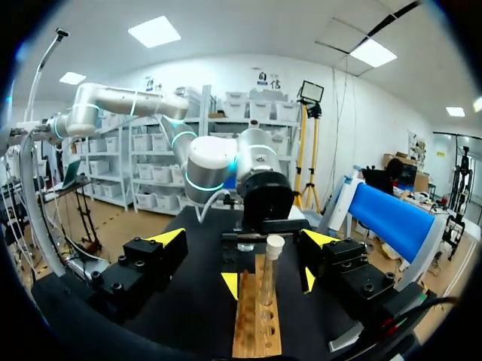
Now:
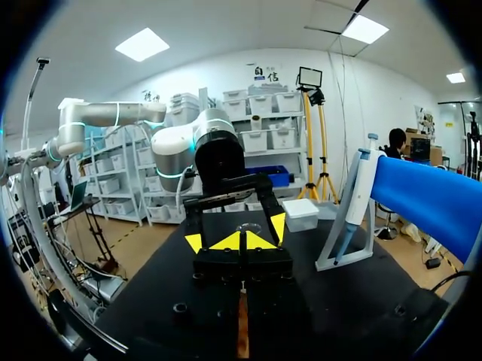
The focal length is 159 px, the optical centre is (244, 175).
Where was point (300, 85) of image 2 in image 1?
[301, 98]
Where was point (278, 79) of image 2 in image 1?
[280, 87]
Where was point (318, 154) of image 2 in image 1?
[308, 165]
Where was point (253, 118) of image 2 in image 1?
[251, 122]
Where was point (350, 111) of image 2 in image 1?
[344, 128]
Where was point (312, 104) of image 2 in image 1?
[309, 116]
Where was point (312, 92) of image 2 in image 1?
[311, 105]
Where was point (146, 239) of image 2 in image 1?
[131, 225]
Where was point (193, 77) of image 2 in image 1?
[198, 72]
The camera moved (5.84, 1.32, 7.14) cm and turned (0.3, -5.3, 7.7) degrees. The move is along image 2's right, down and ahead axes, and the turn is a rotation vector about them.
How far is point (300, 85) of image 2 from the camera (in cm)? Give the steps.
In image 1: (301, 98)
Lens distortion: too large to triangulate
Depth by eye ≈ 140.0 cm
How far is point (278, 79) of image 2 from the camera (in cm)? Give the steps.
In image 1: (280, 87)
Lens distortion: too large to triangulate
Depth by eye ≈ 204.7 cm
